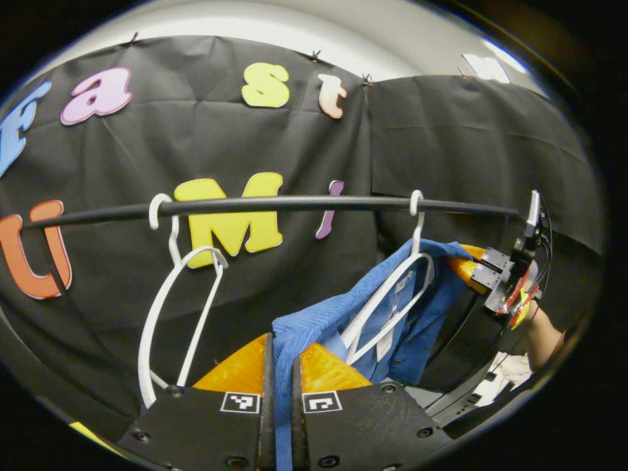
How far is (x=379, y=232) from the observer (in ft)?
3.570

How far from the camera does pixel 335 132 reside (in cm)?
78.9

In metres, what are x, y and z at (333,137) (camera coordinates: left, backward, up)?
(-0.091, -0.790, 0.450)

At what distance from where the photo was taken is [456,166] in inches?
27.09

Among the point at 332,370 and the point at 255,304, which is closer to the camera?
the point at 332,370

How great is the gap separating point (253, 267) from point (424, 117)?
97.7cm

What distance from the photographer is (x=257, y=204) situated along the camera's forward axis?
19.9 cm

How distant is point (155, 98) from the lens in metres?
0.323

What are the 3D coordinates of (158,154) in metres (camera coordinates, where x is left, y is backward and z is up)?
(0.372, -0.396, 0.237)

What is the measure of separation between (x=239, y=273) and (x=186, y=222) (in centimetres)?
25.6

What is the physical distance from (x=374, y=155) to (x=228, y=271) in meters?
0.850

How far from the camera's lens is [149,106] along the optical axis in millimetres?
321

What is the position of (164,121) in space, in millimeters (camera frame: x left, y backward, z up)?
(354, -370, 335)

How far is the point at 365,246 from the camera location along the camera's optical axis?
106.4 cm

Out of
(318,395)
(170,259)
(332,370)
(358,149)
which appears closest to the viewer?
(318,395)

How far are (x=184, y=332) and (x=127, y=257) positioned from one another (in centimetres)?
35.9

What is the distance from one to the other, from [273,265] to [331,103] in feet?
2.442

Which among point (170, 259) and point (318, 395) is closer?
point (318, 395)

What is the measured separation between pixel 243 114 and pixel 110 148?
386 mm

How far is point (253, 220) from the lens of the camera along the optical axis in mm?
628

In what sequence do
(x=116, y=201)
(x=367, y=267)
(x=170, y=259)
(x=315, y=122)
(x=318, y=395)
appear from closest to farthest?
(x=318, y=395)
(x=116, y=201)
(x=170, y=259)
(x=315, y=122)
(x=367, y=267)

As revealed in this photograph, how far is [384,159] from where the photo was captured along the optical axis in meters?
0.910

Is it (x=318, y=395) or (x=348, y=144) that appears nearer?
(x=318, y=395)
